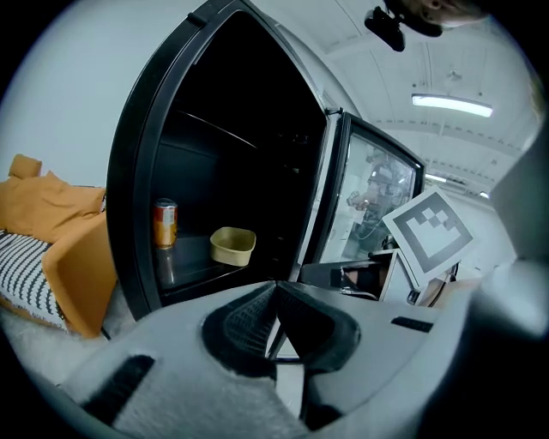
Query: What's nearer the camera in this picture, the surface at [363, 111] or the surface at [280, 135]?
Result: the surface at [280, 135]
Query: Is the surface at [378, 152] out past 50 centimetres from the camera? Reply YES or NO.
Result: NO
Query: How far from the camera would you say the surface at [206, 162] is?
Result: 36.1 centimetres
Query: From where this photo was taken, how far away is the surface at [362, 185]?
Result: 31.4 centimetres
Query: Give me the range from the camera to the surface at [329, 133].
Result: 28.7 centimetres
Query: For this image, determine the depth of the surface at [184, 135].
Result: 28.2 centimetres
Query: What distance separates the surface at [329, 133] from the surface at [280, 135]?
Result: 12.9 centimetres
